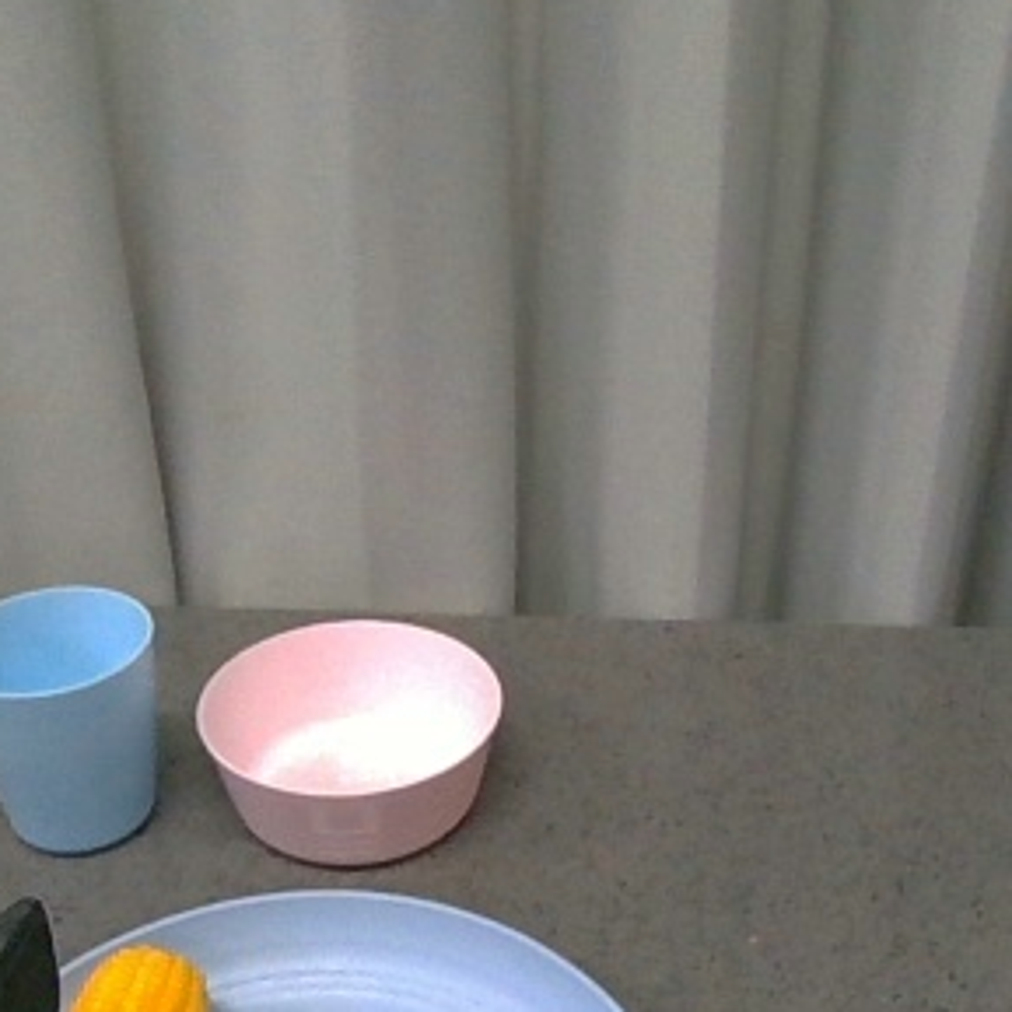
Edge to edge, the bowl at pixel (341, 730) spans 112 mm.
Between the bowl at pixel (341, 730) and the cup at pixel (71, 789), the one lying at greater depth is the bowl.
